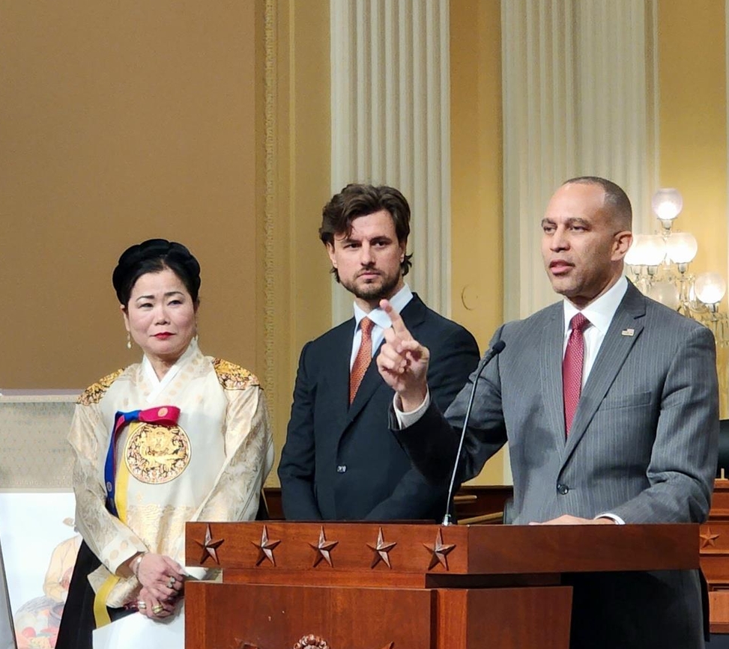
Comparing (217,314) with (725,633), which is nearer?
(725,633)

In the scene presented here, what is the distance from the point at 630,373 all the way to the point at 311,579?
3.23 ft

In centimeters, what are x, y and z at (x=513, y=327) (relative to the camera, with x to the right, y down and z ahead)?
(27, 1, 455)

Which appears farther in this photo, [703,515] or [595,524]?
[703,515]

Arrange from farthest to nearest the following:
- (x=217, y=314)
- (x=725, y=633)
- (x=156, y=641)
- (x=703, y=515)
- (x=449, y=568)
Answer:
1. (x=217, y=314)
2. (x=725, y=633)
3. (x=156, y=641)
4. (x=703, y=515)
5. (x=449, y=568)

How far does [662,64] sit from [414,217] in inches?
176

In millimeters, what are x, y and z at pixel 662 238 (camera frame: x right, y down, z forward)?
(1792, -518, 15022)

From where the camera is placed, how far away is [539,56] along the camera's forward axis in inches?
598

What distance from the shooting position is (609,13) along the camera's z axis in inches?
615

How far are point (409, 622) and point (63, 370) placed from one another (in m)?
7.10

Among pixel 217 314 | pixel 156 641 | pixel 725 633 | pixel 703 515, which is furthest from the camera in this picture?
pixel 217 314

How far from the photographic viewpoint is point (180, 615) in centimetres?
503

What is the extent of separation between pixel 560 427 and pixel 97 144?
6.45 meters

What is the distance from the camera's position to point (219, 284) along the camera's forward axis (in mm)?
10532

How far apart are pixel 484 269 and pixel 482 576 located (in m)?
11.4

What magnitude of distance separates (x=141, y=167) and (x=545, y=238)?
247 inches

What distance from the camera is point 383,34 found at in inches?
474

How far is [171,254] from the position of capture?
5.38 m

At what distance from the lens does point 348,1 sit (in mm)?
11847

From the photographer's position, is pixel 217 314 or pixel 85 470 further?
pixel 217 314

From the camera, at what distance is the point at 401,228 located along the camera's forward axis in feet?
18.8

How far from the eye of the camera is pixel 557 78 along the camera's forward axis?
15291 millimetres

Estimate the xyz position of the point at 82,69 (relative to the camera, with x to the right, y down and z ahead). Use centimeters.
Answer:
(-118, -106, 1044)
